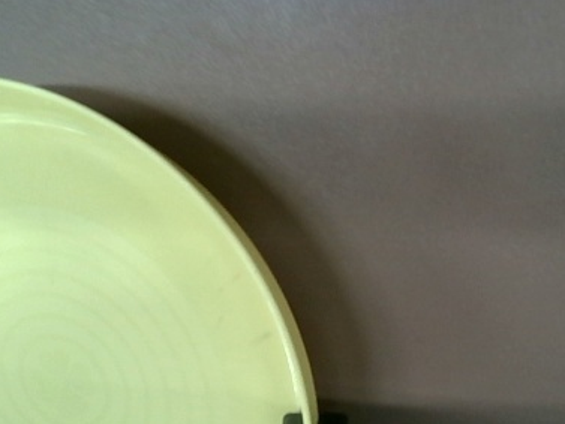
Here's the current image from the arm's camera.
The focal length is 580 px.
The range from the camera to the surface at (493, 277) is 0.14 metres.
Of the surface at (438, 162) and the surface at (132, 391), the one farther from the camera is the surface at (132, 391).
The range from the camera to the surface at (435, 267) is 0.14 metres.
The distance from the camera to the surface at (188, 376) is 0.17 metres.
